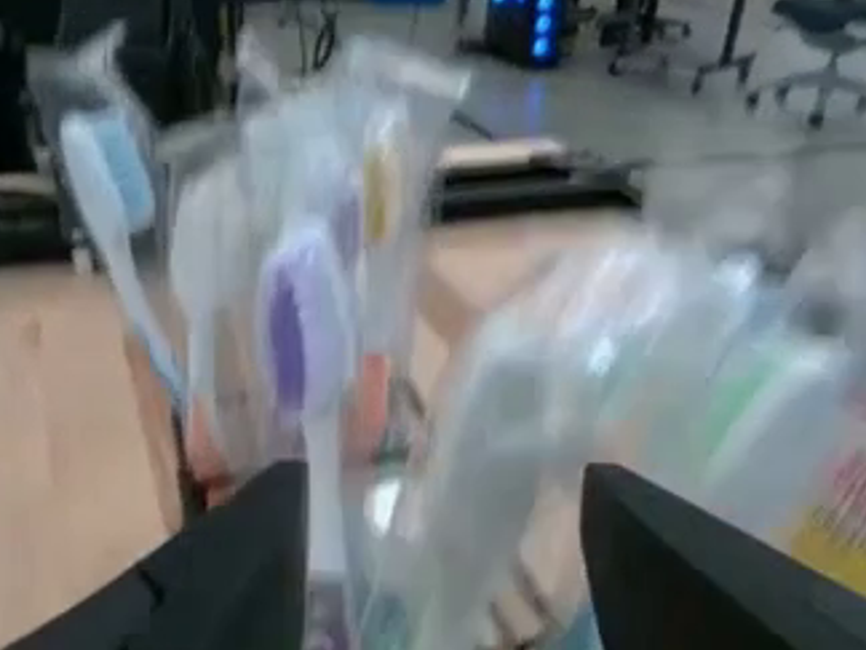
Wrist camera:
how far till the fingertips are even with the toothbrush at x=110, y=188
A rough figure will do.
Answer:
approximately 0.11 m
So is the toothbrush at x=110, y=188 left of the fingers, or right of them?
Answer:
left
In this wrist-cam shot, should you move up or down to point straight at the toothbrush at x=110, y=188?
Answer:
up
